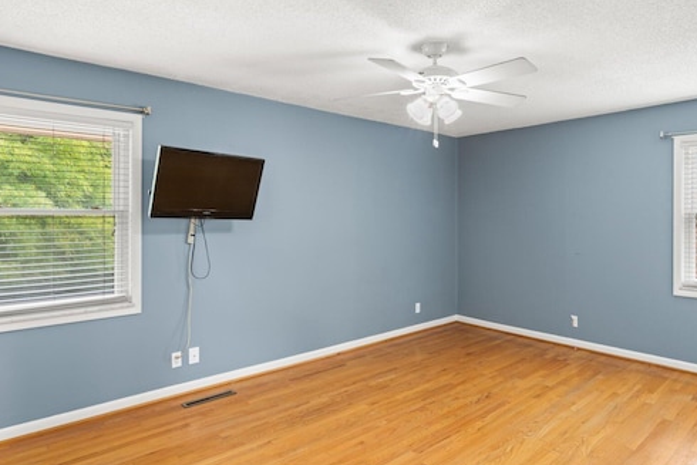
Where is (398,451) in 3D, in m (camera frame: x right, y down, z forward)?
(0.31, 1.32, 2.83)

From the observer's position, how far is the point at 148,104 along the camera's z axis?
359 centimetres

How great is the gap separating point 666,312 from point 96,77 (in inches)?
201

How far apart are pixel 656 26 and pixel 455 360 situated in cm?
325

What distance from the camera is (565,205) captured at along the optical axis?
16.0ft

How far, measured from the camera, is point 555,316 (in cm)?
499

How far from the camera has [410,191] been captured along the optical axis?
5459 mm

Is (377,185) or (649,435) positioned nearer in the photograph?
(649,435)

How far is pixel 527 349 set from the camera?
15.8ft

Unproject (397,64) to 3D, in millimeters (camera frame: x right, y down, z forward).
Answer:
(276, -932, 2532)

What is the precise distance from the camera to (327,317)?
473 centimetres

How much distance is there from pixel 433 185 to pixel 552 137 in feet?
4.92

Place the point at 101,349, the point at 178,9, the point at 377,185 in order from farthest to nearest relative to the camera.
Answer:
1. the point at 377,185
2. the point at 101,349
3. the point at 178,9

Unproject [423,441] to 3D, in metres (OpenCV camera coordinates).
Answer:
(0.48, 1.31, 2.94)

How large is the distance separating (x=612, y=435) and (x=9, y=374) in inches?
151

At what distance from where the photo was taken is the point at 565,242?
4.89m

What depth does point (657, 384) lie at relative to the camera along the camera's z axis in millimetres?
3719

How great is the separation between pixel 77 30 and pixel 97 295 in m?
1.78

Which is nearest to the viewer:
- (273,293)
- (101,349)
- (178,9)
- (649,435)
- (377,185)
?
(178,9)

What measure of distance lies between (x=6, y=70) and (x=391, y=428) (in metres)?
3.35

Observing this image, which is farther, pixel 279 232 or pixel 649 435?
pixel 279 232

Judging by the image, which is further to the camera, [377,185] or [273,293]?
[377,185]

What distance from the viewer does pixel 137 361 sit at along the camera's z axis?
3603 millimetres
